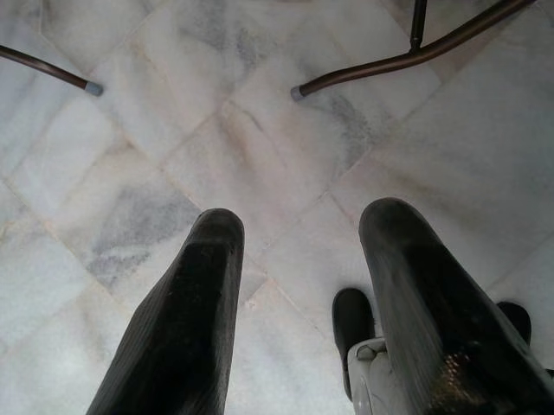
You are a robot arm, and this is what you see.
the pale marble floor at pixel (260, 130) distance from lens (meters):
0.690
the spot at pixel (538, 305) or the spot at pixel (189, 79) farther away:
spot at pixel (189, 79)
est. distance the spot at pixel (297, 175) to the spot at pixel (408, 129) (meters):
0.224
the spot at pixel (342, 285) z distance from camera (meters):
0.637
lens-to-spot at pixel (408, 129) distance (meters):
0.656
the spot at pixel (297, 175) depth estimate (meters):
0.670
